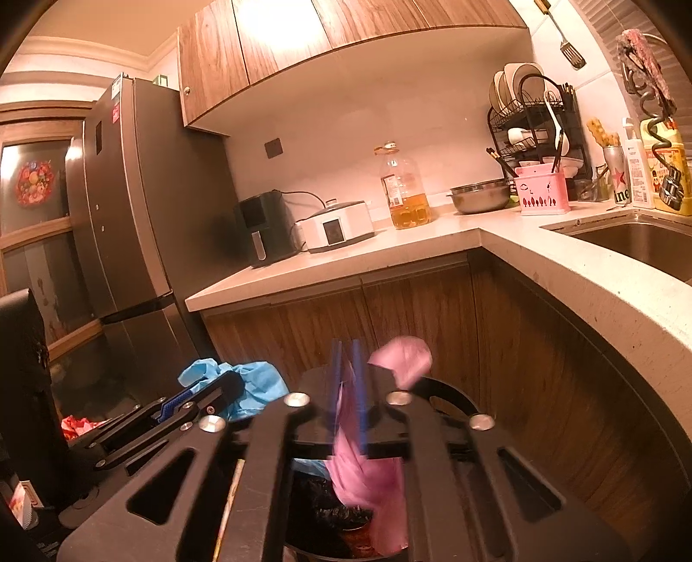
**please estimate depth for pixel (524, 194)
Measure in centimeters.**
58.6cm

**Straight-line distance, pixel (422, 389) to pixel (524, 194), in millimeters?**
630mm

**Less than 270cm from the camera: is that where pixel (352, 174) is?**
yes

